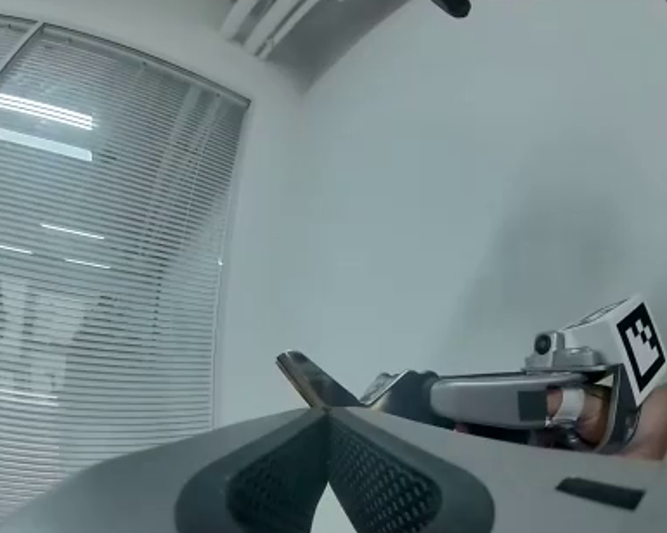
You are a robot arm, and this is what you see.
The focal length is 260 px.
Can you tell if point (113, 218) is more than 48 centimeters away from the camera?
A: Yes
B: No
A
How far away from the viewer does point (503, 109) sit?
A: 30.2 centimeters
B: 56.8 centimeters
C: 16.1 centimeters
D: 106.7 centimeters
B
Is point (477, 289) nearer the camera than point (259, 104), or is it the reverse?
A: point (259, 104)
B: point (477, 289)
B
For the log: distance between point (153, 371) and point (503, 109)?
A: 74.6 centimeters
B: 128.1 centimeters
B
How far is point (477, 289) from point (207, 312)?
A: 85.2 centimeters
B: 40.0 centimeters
A
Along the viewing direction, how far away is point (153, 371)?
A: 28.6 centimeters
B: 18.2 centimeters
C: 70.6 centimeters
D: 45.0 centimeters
C
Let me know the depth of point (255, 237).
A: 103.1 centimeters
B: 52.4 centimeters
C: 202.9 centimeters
A
